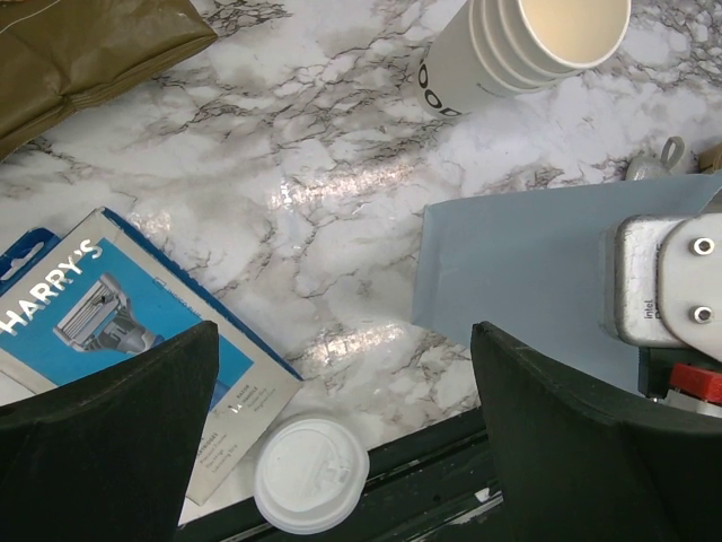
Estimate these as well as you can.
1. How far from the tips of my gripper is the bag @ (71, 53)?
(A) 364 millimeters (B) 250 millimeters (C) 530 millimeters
B
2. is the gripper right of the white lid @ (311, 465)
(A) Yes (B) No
A
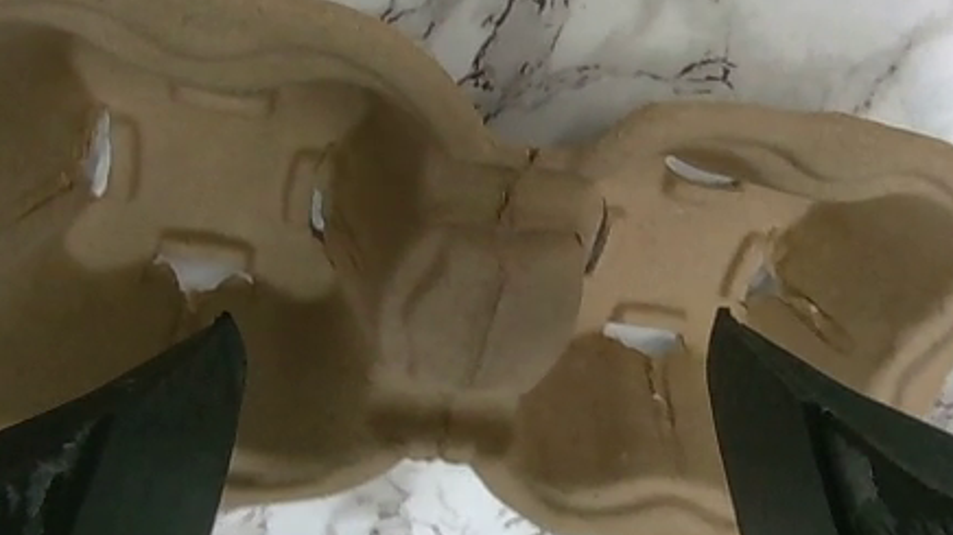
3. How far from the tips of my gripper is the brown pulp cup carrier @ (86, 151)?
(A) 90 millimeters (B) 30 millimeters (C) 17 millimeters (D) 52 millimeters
A
